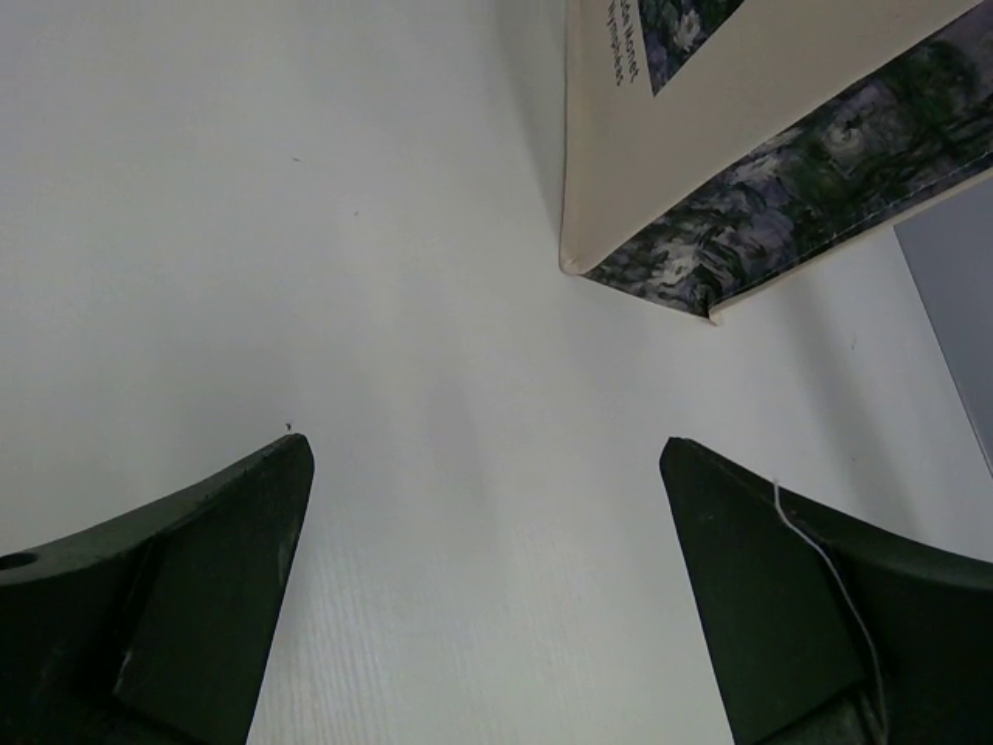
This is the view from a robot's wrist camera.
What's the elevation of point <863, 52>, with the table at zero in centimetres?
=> ~21.3 centimeters.
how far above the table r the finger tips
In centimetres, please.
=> ~18.2 centimeters.
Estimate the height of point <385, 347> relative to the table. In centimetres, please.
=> ~0.0 centimeters.
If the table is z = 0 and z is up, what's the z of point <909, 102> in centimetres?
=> ~19.3 centimeters.
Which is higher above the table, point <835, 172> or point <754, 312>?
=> Point <835, 172>.
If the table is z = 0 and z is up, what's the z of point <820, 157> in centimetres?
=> ~14.1 centimeters.
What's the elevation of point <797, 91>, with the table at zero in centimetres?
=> ~18.3 centimeters.
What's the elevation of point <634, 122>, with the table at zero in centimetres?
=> ~7.3 centimeters.
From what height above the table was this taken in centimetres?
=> ~31.2 centimeters.
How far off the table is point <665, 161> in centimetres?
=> ~9.4 centimeters.
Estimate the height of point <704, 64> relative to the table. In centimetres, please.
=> ~13.5 centimeters.
